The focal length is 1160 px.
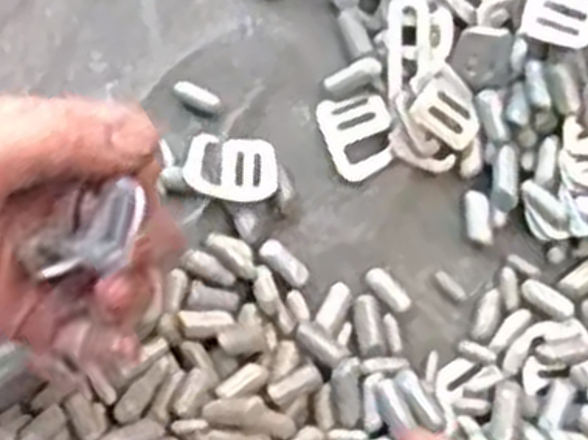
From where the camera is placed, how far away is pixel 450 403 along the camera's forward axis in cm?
41.7

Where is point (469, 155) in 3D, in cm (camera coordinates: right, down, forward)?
(6.6, -2.4, 43.5)

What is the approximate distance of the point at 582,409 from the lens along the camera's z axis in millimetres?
410

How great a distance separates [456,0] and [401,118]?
1.92 inches

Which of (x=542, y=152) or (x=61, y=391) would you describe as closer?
(x=61, y=391)

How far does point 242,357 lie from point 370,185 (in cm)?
8.1

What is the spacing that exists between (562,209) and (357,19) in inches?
4.21

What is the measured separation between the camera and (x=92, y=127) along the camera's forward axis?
0.323m

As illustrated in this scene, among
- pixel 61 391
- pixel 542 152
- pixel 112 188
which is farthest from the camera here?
pixel 542 152

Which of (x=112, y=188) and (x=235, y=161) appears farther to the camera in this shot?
(x=235, y=161)

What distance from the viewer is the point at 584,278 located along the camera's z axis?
1.413ft

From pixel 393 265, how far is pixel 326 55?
0.288 feet

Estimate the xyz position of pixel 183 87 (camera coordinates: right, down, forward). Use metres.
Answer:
(-0.042, -0.050, 0.438)

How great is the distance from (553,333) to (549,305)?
0.034ft

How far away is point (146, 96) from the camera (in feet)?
1.460

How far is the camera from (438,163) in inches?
17.04

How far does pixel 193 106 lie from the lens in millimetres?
438

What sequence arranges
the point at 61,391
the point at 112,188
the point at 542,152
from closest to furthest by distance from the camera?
the point at 112,188 → the point at 61,391 → the point at 542,152

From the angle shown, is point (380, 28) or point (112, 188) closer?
point (112, 188)

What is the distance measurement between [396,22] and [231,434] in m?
0.166

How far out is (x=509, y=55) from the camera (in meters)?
0.432

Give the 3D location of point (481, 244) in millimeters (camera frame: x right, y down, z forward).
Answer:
(70, 9, 434)

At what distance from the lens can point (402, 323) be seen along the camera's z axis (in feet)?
1.397
